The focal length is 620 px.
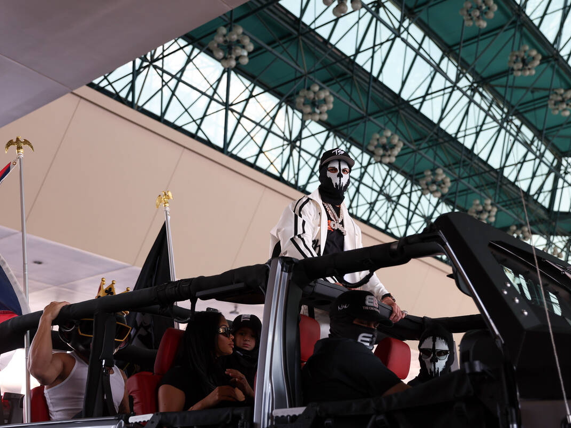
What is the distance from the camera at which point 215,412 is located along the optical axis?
2413mm

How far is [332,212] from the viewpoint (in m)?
3.96

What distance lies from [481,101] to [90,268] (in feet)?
49.3

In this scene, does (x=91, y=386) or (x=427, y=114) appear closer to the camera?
(x=91, y=386)

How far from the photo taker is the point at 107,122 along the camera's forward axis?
1144cm

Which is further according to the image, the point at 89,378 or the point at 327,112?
the point at 327,112

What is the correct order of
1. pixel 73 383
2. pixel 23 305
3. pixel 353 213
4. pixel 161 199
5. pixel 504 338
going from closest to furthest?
pixel 504 338
pixel 73 383
pixel 23 305
pixel 161 199
pixel 353 213

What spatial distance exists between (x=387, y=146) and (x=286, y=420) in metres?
13.5

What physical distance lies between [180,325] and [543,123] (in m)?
18.4

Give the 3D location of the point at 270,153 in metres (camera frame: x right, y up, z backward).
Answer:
(-0.49, 1.97, -20.24)

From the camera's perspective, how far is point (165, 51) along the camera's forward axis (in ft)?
53.6

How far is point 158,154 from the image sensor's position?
40.5ft

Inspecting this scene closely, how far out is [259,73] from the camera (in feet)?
61.4

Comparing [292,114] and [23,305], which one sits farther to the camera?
[292,114]

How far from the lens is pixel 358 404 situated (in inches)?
81.9

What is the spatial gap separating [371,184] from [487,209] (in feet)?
23.9

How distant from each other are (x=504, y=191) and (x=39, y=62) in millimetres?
24994

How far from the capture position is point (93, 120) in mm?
11249

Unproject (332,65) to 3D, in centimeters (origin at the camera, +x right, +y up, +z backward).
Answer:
(142, 448, -1868)

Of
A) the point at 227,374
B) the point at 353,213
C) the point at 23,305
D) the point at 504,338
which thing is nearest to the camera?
the point at 504,338

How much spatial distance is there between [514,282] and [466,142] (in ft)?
74.0

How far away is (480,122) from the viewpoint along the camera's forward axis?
23.1 m

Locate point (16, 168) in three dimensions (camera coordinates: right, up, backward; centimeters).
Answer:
(-445, 75, -1037)
